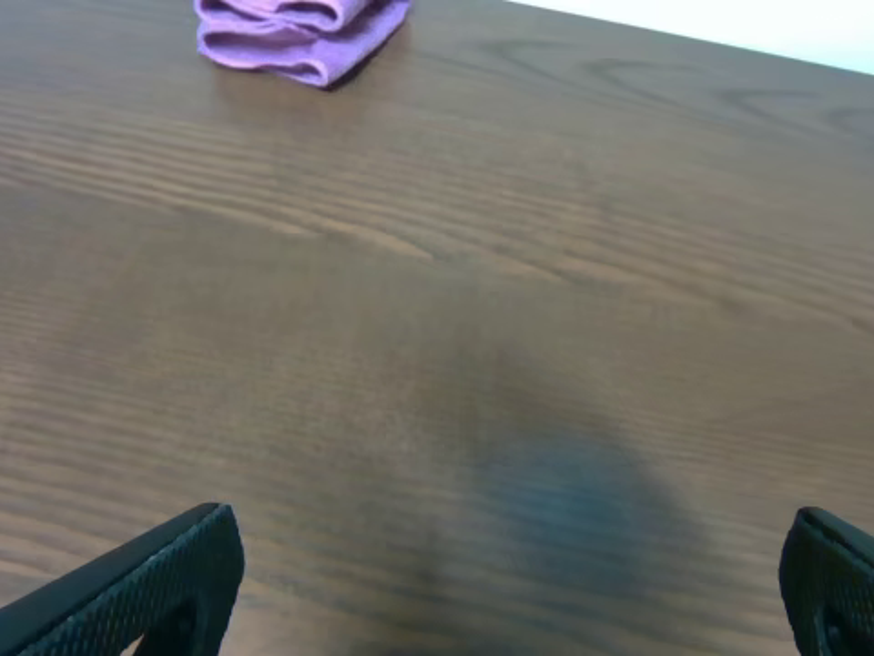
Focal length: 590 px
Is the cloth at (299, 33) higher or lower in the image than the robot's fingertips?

Higher

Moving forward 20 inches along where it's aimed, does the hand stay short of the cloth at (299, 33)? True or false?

False

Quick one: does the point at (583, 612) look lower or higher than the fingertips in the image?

Lower

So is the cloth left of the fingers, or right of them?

Left

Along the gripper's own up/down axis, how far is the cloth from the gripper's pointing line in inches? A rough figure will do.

3 inches up

